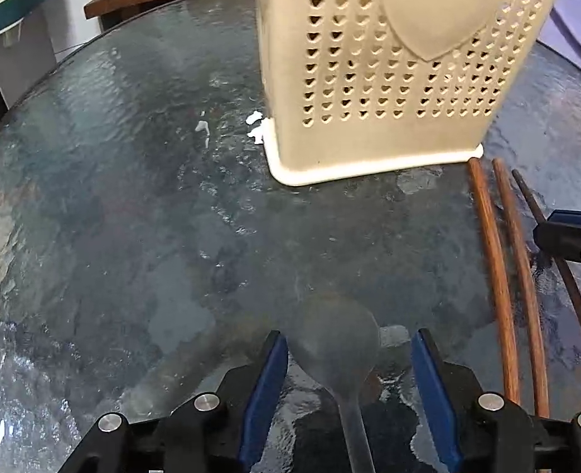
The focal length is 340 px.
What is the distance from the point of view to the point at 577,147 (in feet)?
0.69

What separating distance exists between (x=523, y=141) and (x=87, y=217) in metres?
0.30

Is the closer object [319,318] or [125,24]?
[319,318]

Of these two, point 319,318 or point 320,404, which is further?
point 319,318

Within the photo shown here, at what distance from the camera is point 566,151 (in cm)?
20.5

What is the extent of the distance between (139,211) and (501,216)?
201mm

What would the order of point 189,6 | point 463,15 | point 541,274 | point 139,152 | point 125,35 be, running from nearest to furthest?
point 463,15, point 541,274, point 139,152, point 125,35, point 189,6

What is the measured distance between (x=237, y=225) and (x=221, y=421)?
0.11m

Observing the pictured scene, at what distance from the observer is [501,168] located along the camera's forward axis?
18.2cm

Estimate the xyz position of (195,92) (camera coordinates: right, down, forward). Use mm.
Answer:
(-77, -110, 242)

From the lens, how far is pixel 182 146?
20.5 cm

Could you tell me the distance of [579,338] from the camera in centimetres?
12.1

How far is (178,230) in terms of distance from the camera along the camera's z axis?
168mm

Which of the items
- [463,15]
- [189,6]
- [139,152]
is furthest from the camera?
[189,6]

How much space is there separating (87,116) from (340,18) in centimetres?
23.3

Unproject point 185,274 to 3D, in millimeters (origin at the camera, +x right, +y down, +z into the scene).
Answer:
(-49, 17, 153)

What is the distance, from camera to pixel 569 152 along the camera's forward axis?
204 mm

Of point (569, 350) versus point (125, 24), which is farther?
point (125, 24)

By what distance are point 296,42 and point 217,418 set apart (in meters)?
0.12

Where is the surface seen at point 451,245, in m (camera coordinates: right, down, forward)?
(0.079, 0.004, 0.156)

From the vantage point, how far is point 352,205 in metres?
0.17

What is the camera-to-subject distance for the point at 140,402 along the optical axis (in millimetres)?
120

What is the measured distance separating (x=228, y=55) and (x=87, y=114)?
0.14 m
